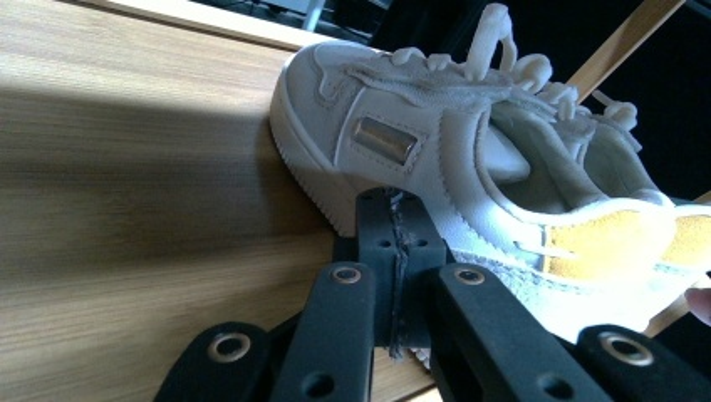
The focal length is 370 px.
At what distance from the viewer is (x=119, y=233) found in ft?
0.34

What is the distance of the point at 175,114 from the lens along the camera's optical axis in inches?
5.58

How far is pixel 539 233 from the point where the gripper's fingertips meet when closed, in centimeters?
4.8

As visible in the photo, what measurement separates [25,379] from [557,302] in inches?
4.99

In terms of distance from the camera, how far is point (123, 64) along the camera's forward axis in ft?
0.48

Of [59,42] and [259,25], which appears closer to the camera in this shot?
[59,42]

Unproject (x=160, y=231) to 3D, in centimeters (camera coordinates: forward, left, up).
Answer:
(10.9, 5.9, -0.9)

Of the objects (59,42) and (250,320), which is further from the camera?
(59,42)

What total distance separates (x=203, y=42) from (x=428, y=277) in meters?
0.17

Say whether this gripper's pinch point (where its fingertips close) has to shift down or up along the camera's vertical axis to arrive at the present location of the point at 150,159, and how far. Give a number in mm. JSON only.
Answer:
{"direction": "up", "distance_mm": 22}

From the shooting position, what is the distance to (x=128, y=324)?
90mm

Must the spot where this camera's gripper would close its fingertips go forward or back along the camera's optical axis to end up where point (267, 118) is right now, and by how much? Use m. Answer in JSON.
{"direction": "forward", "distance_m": 0.053}

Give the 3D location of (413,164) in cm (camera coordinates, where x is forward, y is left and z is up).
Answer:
(11.1, -1.8, 1.1)

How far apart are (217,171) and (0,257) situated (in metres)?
0.06

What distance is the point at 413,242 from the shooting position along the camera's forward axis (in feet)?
0.27

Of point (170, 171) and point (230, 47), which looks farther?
point (230, 47)

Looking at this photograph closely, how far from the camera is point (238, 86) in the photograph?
0.17 metres

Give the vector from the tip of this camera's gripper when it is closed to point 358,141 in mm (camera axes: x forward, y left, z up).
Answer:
(12, 9, 28)

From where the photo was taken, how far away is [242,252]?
118 mm

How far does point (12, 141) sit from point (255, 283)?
0.08 metres

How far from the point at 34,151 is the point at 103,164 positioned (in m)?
0.02

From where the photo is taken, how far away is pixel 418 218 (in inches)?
3.60

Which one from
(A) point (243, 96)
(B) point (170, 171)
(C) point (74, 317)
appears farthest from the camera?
(A) point (243, 96)

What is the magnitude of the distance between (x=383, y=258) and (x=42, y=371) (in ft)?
0.25

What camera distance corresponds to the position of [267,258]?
4.73 inches

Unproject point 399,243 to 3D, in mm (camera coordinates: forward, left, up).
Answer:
(83, -10, -10)

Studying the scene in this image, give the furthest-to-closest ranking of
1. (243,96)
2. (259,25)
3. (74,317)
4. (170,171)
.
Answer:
(259,25)
(243,96)
(170,171)
(74,317)
